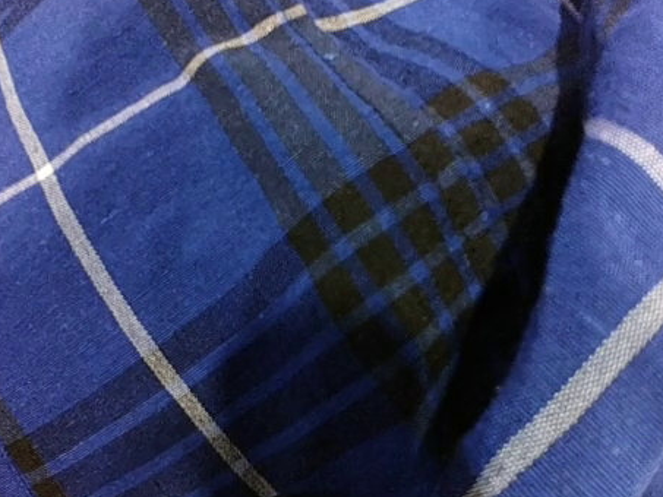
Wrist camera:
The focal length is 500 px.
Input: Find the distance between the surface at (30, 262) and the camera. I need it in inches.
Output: roughly 3.3 in
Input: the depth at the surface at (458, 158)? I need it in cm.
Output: roughly 8.5 cm
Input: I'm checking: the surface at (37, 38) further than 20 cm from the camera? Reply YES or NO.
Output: NO
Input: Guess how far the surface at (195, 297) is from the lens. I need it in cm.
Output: roughly 8.4 cm
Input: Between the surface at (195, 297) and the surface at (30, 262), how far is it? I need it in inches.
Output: roughly 1.4 in
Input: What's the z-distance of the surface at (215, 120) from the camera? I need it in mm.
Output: roughly 90 mm
